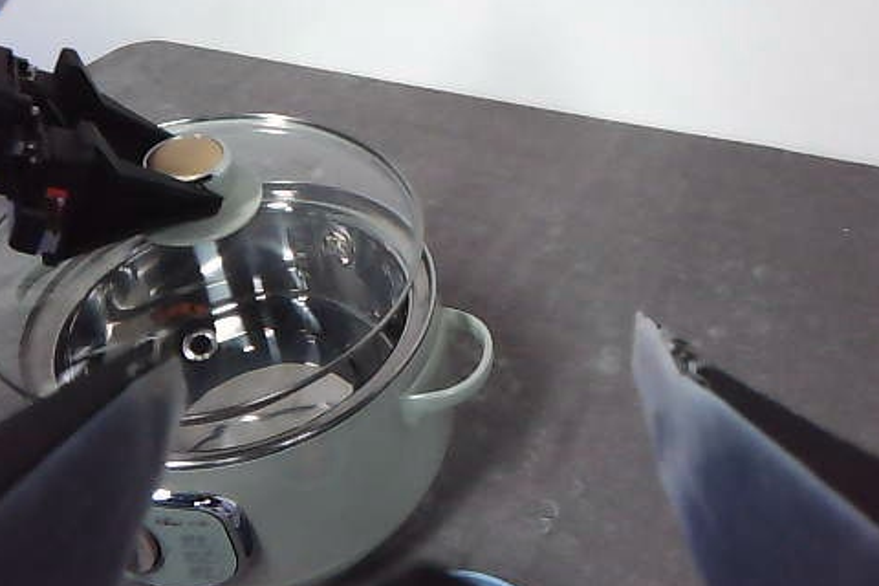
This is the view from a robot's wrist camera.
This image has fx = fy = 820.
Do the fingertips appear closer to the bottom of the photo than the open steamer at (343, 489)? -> No.
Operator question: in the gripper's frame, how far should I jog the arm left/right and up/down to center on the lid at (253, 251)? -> Move 10.6 cm left and 16.1 cm down.
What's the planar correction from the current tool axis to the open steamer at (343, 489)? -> You'd move 3.5 cm left and 21.7 cm down.
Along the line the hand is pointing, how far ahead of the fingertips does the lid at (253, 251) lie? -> Approx. 38.2 cm.
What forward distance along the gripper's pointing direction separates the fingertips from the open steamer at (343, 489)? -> Around 21.9 cm forward.
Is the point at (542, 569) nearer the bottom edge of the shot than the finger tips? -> Yes.
